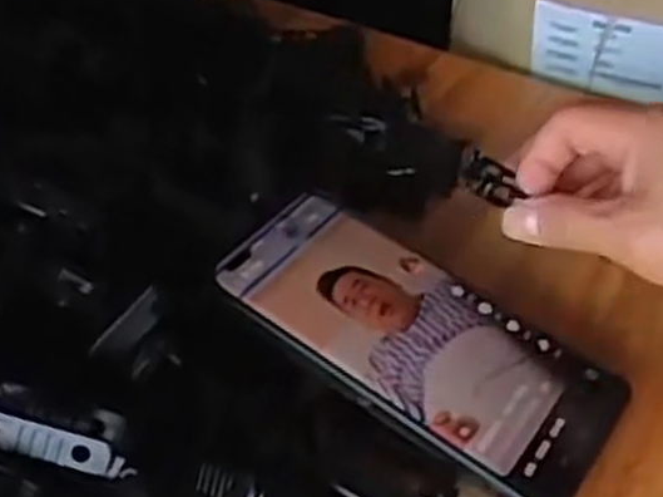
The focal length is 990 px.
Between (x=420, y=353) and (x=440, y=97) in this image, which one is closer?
(x=420, y=353)

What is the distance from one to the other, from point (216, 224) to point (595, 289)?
18.1cm

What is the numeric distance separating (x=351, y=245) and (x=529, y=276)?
9.9 centimetres

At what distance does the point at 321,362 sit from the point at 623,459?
121mm

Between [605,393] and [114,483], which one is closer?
[114,483]

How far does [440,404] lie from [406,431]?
0.053 ft

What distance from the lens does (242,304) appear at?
38.8 centimetres

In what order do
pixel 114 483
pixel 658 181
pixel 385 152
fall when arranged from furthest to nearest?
pixel 385 152, pixel 658 181, pixel 114 483

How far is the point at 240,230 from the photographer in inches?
15.89

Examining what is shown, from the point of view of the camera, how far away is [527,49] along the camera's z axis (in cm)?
64.5

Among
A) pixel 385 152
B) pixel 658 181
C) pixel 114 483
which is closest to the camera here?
pixel 114 483

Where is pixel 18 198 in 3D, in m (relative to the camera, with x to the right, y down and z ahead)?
(-0.101, -0.016, 0.321)

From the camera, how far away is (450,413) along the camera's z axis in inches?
14.54

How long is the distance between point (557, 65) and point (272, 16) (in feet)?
0.61

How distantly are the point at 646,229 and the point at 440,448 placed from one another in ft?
0.37

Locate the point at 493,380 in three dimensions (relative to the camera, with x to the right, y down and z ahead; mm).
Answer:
(63, 51, 385)

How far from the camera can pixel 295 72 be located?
565 mm

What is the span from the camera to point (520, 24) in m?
0.64

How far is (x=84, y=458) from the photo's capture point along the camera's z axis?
0.30 metres

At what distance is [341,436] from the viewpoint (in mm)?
387

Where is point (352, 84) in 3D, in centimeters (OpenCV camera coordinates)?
(1.2, -9.4, 57.1)

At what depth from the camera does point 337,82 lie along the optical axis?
1.857 feet

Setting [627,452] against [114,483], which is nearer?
[114,483]
